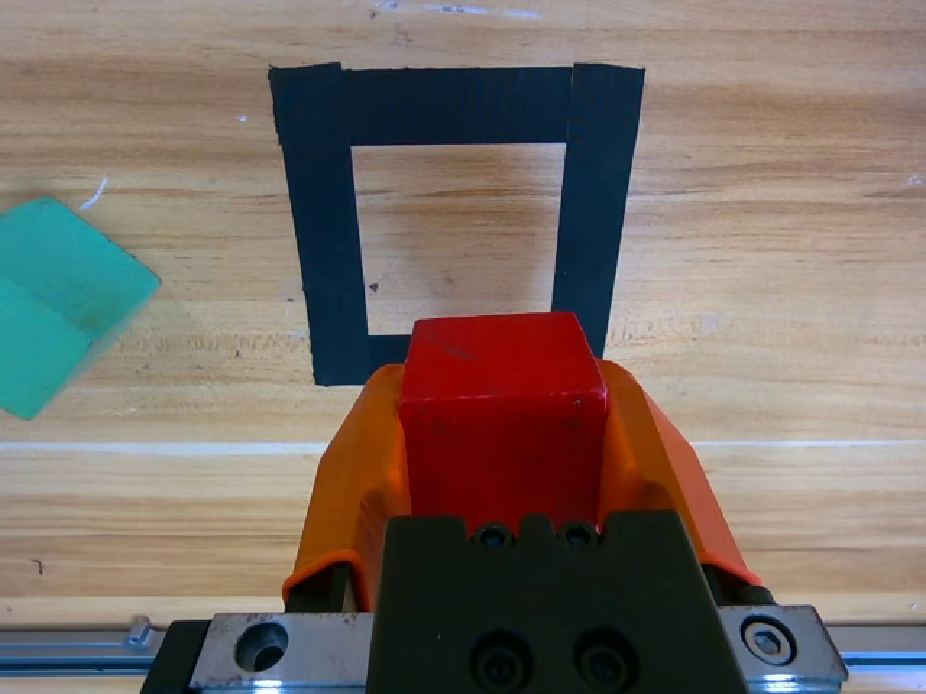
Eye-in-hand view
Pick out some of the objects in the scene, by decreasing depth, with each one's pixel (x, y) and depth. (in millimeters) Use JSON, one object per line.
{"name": "metal rail", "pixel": [864, 648], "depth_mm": 270}
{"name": "black tape square", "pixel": [323, 110], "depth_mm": 159}
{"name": "green cube", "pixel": [67, 292], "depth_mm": 152}

